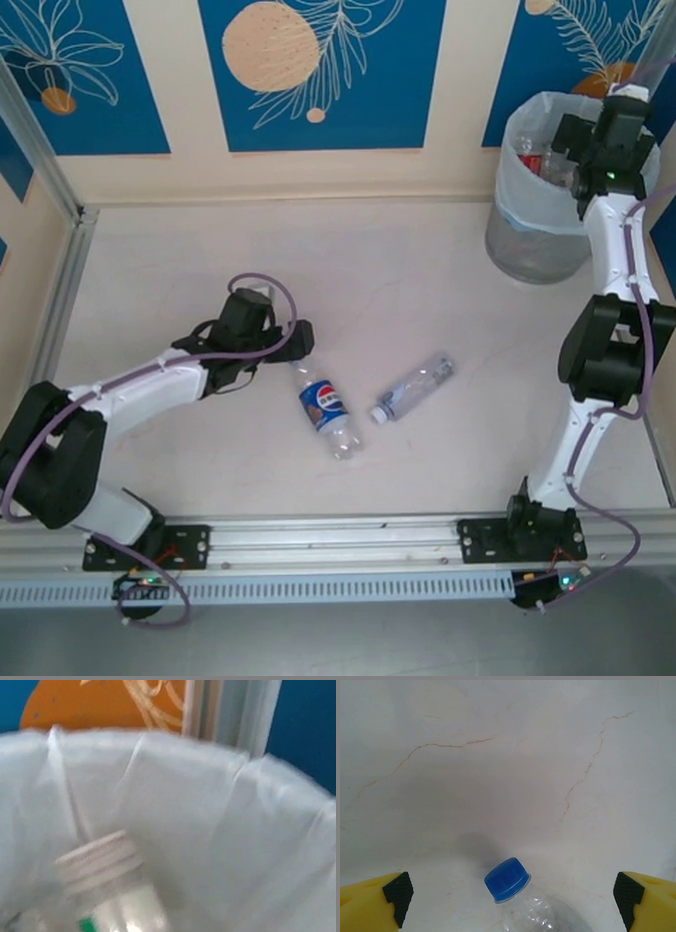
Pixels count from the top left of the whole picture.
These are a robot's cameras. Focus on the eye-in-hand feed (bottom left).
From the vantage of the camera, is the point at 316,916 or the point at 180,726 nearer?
the point at 316,916

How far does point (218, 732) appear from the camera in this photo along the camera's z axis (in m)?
0.285

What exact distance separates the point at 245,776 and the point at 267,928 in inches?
2.80

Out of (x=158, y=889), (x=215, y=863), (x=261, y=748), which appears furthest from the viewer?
(x=261, y=748)

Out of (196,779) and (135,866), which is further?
(135,866)

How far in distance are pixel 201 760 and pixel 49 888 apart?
0.105 metres

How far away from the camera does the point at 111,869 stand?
0.719 ft

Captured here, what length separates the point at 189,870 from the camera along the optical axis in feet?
0.725

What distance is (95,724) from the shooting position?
26.6cm

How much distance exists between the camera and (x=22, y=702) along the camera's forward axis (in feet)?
0.770

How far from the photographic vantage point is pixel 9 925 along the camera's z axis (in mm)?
220

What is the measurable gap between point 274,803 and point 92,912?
99 millimetres

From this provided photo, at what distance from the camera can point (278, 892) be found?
195 mm

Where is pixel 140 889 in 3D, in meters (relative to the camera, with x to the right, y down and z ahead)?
(-0.013, 0.041, 0.221)

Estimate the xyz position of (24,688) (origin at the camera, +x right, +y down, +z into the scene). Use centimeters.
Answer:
(-7.4, -6.1, 23.1)

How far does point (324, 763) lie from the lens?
9.65 inches

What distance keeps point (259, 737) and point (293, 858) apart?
117 millimetres
